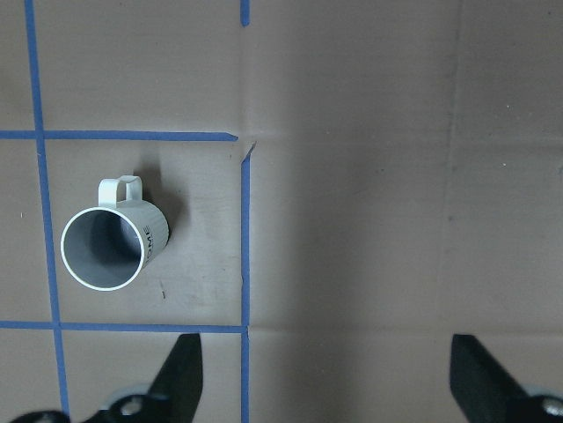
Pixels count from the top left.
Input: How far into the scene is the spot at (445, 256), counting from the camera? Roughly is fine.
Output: 50 cm.
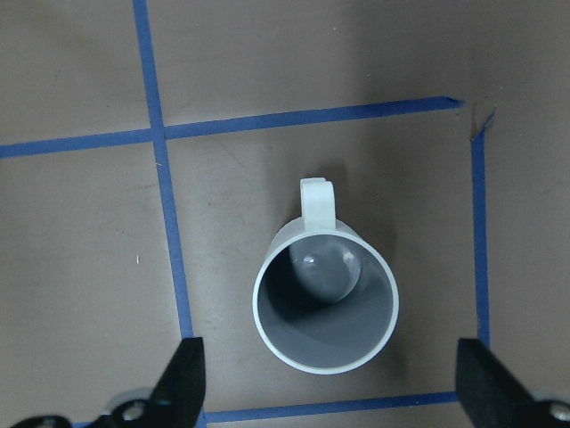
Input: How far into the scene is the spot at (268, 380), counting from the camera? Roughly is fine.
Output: 35 cm.
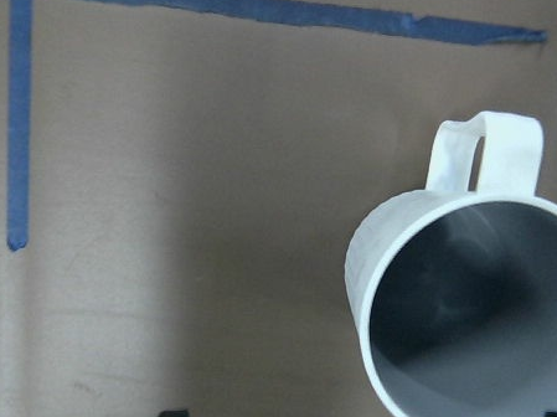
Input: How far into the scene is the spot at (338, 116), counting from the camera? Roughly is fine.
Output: 26 cm.
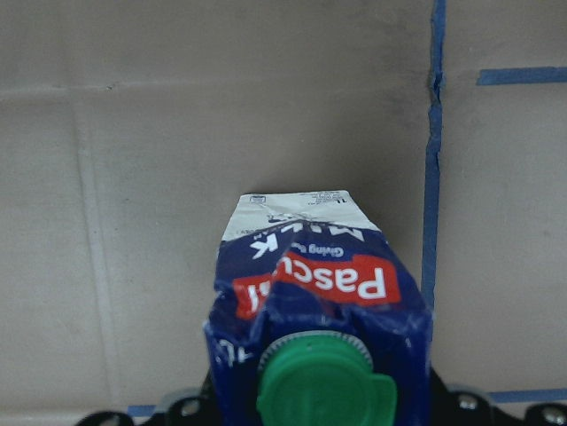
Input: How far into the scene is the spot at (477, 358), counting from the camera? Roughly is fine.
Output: 31 cm.
